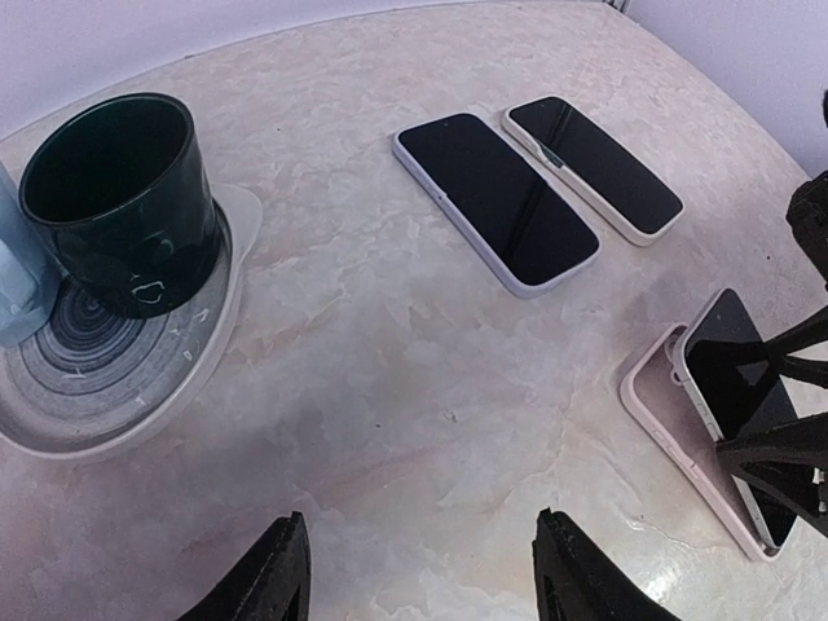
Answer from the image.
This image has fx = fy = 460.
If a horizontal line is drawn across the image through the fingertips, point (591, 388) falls above it.
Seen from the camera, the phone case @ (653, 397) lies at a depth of 23.5cm.
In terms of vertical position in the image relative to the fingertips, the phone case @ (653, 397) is further up.
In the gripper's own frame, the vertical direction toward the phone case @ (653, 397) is down.
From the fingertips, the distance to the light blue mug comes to 18.6cm.
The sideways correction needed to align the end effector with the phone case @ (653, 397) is 13.6cm to the right.
